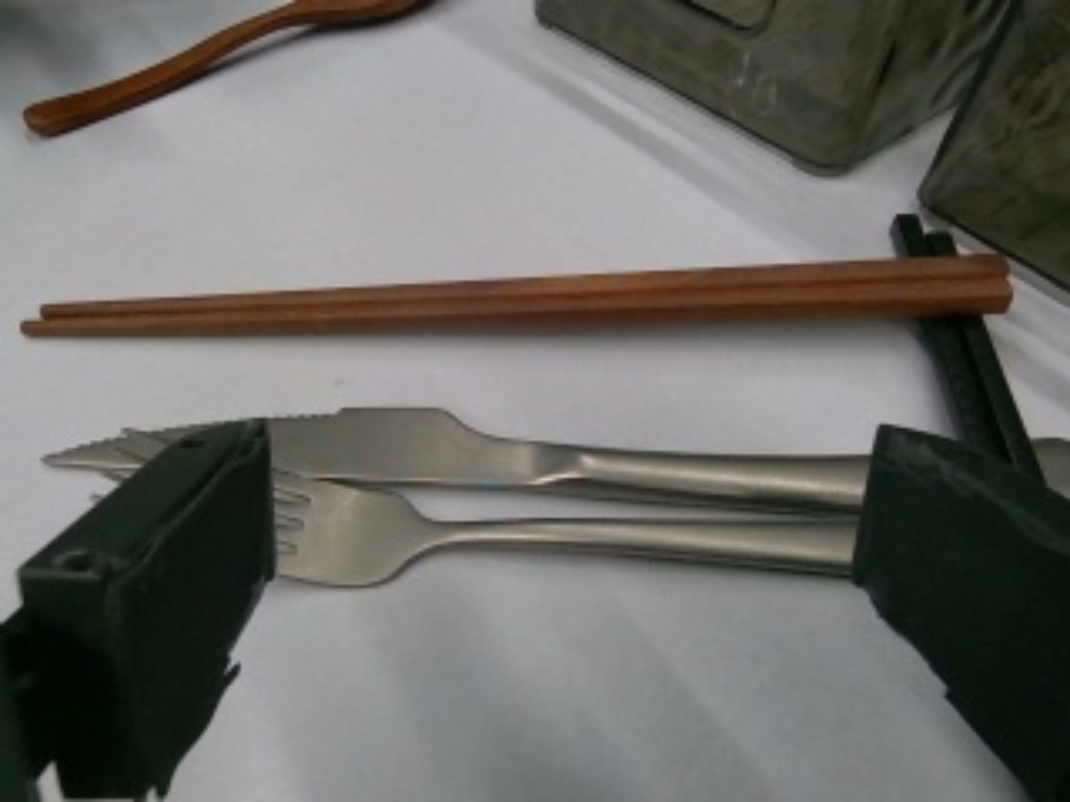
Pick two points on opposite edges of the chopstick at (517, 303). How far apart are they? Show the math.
Real size ≈ 25.2 cm
Opposite edges: (21, 324), (1007, 283)
Size in pixels = sqrt((1007 - 21)^2 + (324 - 283)^2) = 987 px
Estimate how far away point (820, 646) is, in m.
0.134
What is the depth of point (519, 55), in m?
0.277
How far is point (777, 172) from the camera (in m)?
0.220
